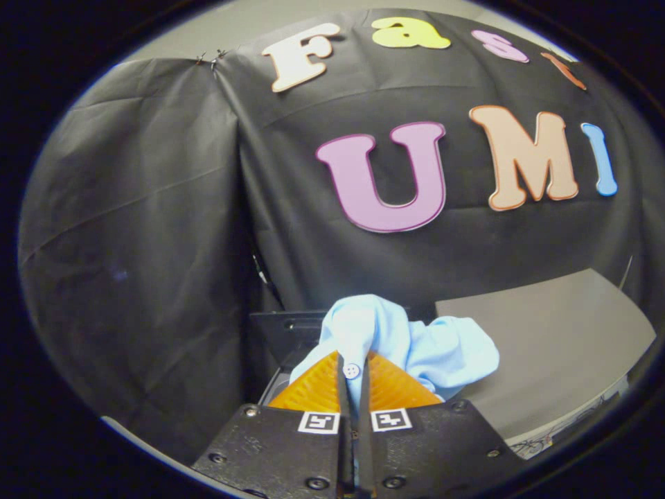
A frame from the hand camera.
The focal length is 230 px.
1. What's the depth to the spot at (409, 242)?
Roughly 57.2 centimeters.
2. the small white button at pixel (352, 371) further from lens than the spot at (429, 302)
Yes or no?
No.
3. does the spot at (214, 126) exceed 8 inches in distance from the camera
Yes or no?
Yes.
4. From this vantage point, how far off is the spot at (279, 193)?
Roughly 62.5 centimeters.
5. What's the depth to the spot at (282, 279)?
Roughly 67.5 centimeters.
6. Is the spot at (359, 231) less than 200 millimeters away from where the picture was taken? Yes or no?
No.
